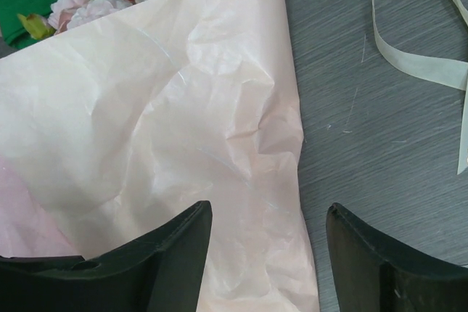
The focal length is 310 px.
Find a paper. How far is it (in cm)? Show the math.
Pixel: (136, 113)
Edges: (28, 188), (297, 161)
Span in the image = sqrt((297 - 28)^2 + (188 - 161)^2) = 270 px
Real span ≈ 21.7 cm
Distance = focal length * real span / span in the image = 310 * 21.7 / 270 = 24.9 cm
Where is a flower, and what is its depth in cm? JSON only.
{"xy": [80, 18], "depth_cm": 25.3}
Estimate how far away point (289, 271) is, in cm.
27.9
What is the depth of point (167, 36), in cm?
25.2
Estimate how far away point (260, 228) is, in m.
0.276
